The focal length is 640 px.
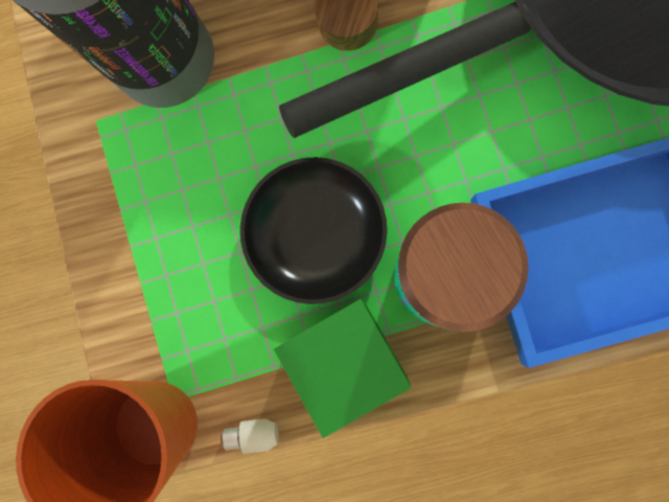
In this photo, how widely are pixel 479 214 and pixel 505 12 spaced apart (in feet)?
0.538

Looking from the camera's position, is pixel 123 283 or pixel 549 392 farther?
pixel 549 392

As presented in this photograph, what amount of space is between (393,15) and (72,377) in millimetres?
1222

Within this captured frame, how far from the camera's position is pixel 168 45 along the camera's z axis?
1.293 ft

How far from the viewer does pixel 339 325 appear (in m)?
0.386

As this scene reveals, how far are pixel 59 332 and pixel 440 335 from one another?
120.7 cm

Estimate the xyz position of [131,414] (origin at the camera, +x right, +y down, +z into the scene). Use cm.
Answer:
(-14.0, 11.3, 44.8)

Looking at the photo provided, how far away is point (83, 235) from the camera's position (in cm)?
46.7

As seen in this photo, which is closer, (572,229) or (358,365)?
(358,365)

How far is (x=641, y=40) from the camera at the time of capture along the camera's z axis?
44.3 centimetres

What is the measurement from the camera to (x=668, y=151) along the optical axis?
16.74 inches

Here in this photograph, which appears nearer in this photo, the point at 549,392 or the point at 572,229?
the point at 572,229

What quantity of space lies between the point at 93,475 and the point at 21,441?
64 mm

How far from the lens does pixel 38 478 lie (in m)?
0.363

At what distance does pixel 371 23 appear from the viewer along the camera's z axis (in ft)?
1.436

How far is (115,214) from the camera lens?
0.466 m

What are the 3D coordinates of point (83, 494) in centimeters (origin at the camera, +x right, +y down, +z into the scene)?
(-14.8, 14.3, 38.3)
